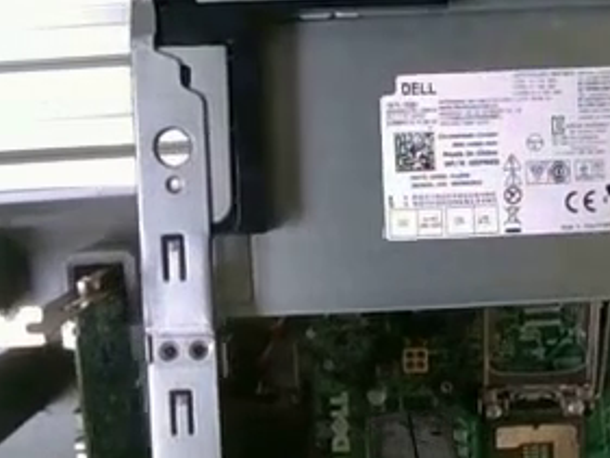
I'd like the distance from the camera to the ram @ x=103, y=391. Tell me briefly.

Somewhere near 31.8 cm.

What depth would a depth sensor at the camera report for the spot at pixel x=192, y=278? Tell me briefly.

21.0 cm from the camera.

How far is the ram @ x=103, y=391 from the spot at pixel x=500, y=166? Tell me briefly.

About 17.5 cm apart.

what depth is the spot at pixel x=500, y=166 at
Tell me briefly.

Somewhere near 22.0 cm.

